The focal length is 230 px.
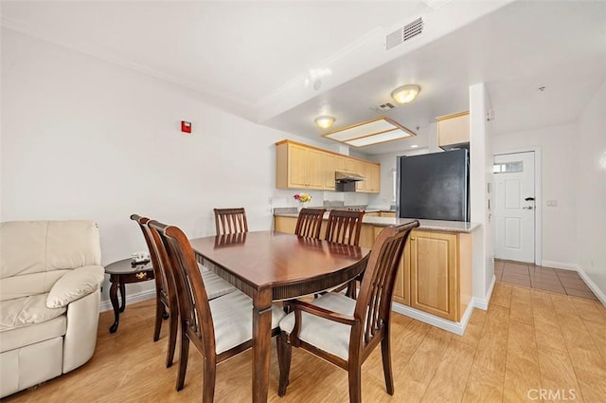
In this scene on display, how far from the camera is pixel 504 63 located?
6.82 ft

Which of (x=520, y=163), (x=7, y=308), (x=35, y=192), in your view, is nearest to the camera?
(x=7, y=308)

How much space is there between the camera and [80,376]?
4.95 ft

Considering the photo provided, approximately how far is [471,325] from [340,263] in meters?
1.72

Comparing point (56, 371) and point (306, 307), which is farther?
point (56, 371)

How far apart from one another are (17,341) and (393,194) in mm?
6414

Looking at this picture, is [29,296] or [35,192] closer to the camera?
[29,296]

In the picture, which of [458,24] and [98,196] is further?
[98,196]

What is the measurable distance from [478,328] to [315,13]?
3.08 meters

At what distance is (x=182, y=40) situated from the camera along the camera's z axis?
7.38ft

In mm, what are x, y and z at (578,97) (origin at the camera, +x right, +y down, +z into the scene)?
(3366, -1275, 2814)

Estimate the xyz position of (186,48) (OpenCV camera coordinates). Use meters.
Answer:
(-1.20, -1.57, 2.37)

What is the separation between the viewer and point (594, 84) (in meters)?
2.52

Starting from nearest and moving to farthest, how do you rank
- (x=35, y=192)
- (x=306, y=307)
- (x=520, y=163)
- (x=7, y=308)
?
1. (x=306, y=307)
2. (x=7, y=308)
3. (x=35, y=192)
4. (x=520, y=163)

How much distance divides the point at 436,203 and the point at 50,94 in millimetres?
4138

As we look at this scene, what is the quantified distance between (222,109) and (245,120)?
39cm

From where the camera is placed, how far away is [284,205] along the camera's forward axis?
426 centimetres

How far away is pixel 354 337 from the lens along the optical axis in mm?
1064

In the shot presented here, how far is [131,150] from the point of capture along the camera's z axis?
101 inches

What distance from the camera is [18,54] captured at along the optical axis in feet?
6.70

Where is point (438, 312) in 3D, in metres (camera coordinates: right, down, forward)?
(1.23, 1.00, 2.08)

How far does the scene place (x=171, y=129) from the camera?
2.86 metres

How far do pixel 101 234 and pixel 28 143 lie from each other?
993mm
